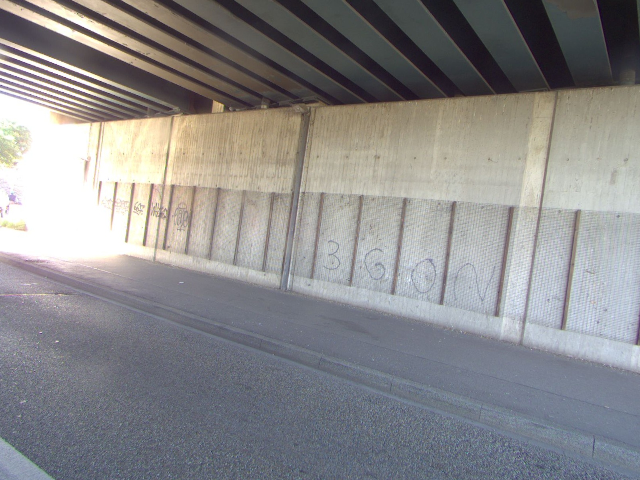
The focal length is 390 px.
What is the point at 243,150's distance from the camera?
1116 cm

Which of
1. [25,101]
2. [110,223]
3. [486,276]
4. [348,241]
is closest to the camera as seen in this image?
[486,276]

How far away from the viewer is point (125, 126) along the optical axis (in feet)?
47.6

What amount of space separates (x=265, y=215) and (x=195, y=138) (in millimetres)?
3783

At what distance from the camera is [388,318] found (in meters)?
7.90

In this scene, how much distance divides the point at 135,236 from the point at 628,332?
13.6 m

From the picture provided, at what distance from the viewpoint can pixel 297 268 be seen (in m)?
9.79

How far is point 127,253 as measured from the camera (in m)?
13.9

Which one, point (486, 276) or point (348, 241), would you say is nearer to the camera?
point (486, 276)

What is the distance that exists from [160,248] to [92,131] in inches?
246

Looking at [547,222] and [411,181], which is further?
[411,181]

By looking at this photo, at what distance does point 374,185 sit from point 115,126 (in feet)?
35.7

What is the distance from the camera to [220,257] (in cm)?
1132

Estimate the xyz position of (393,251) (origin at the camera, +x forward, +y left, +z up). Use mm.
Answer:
(8424, -1579, -227)

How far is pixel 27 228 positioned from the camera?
1828 cm

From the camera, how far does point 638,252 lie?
6.10m

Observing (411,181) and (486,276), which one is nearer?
(486,276)

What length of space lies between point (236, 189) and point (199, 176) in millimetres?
1711

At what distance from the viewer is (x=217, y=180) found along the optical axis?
11688 mm

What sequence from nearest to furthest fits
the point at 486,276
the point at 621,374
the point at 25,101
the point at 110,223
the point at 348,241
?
the point at 621,374 → the point at 486,276 → the point at 348,241 → the point at 110,223 → the point at 25,101

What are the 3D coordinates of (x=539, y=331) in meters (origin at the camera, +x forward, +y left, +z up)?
(6.77, -3.88, -1.56)

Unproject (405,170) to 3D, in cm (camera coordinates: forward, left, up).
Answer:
(840, -184, 142)

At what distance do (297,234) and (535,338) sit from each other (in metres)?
5.69
